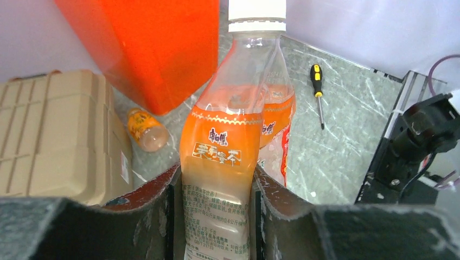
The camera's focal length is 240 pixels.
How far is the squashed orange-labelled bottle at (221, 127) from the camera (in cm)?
11.4
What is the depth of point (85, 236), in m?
0.04
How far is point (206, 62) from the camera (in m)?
0.59
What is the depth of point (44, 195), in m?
0.24
